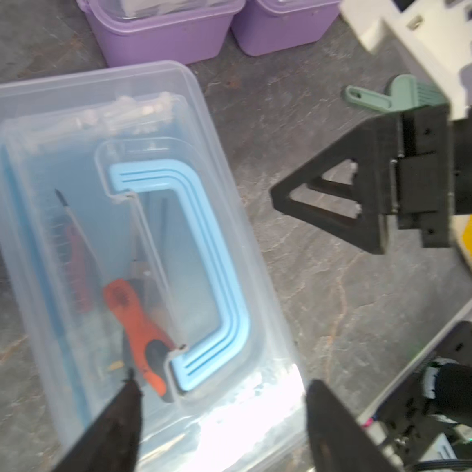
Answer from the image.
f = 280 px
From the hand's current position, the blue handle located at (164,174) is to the left.
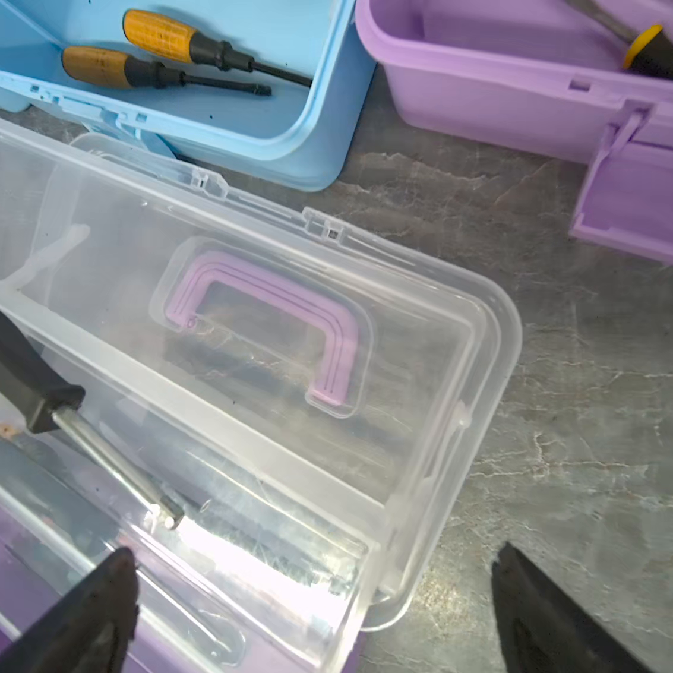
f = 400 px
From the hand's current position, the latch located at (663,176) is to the right.
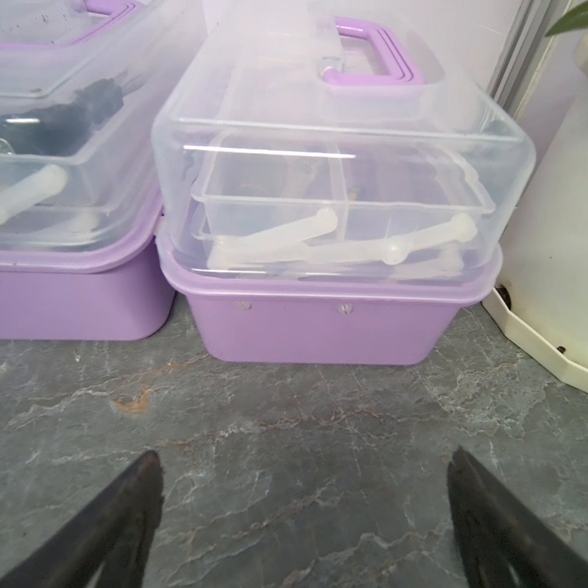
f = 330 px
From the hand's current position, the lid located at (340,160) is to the right.
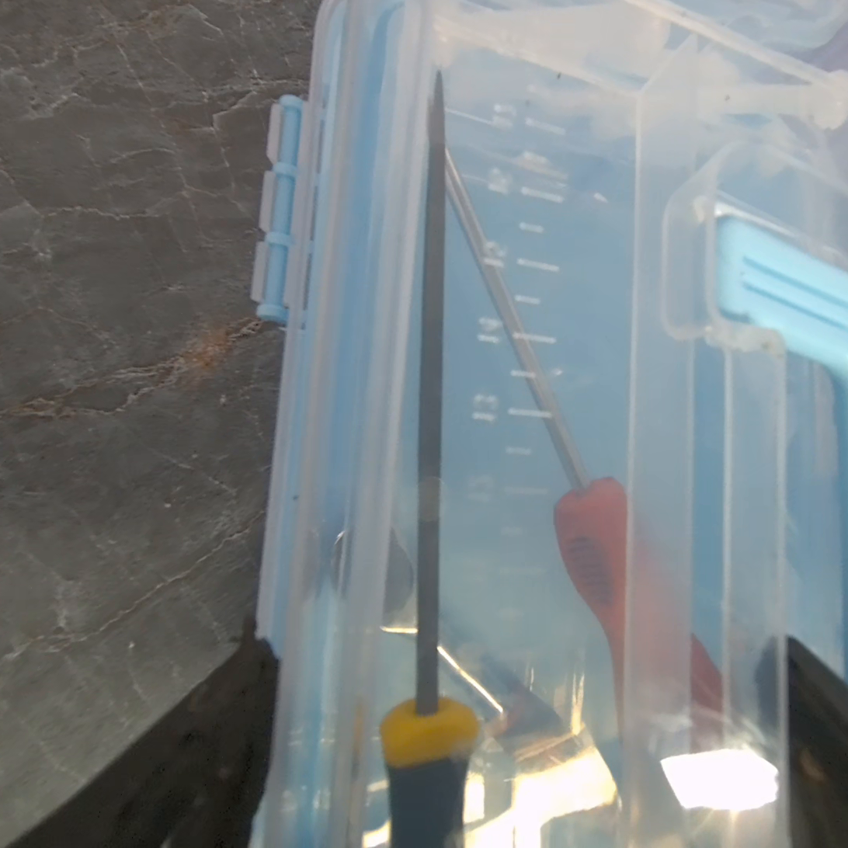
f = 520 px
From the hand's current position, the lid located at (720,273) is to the right.
